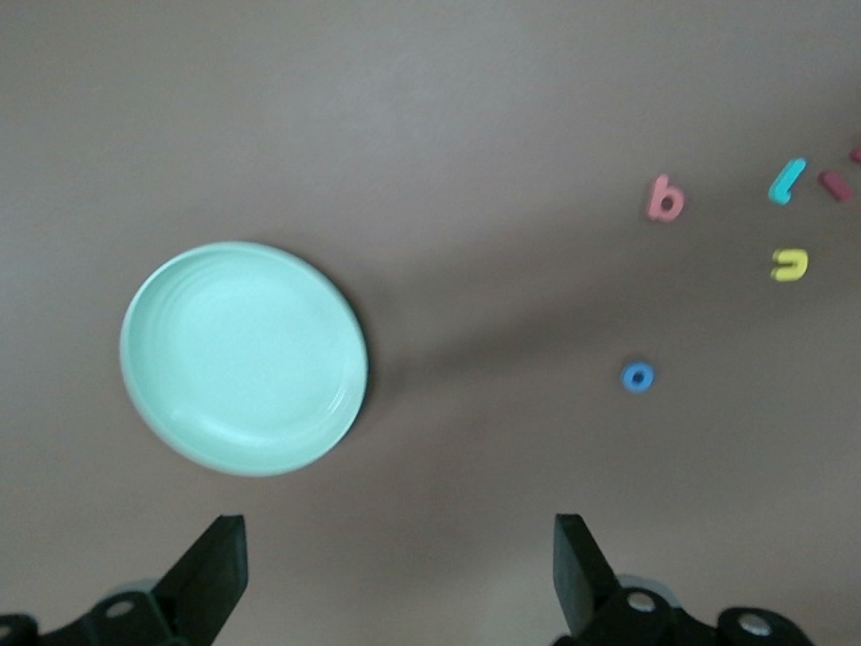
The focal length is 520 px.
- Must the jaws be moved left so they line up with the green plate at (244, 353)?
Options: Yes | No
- Yes
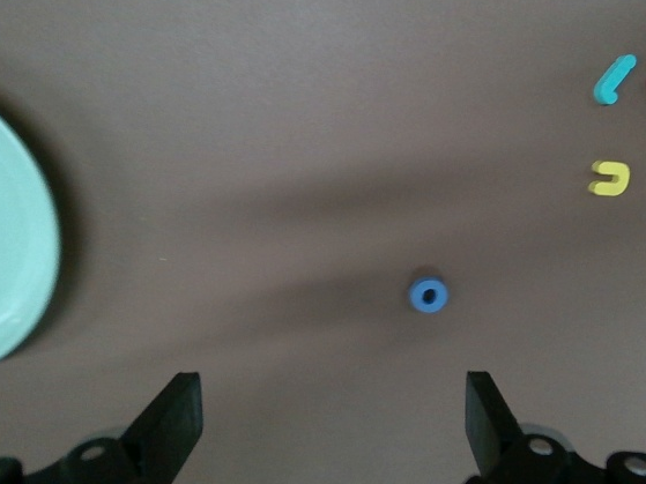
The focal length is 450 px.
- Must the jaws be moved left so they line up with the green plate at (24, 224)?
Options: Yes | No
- Yes
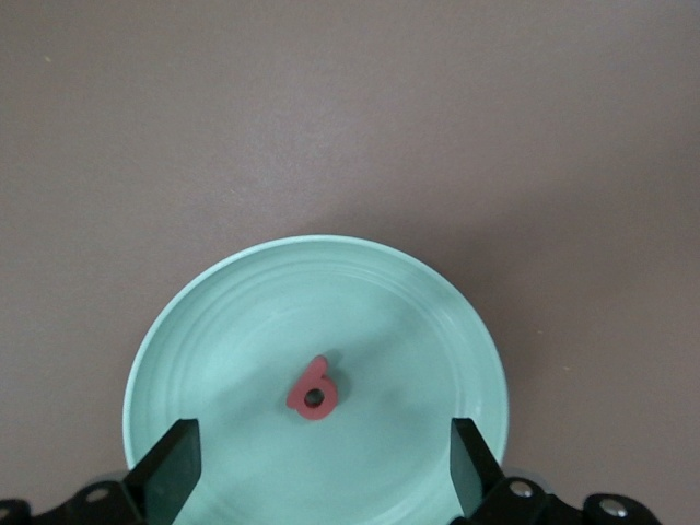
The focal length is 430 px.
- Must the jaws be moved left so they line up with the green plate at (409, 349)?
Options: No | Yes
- No
